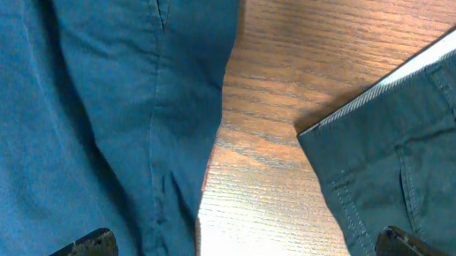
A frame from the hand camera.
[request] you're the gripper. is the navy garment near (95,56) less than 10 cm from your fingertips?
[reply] no
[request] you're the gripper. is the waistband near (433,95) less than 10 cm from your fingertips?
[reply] no
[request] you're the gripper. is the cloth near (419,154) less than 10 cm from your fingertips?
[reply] no
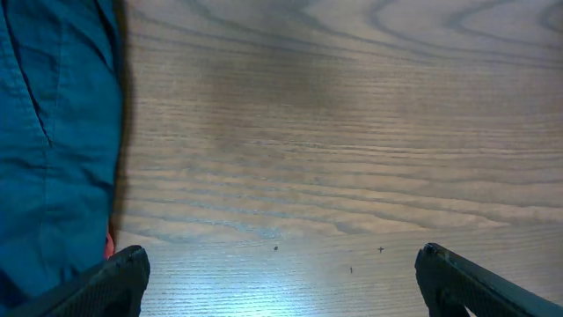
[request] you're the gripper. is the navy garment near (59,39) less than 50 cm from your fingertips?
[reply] yes
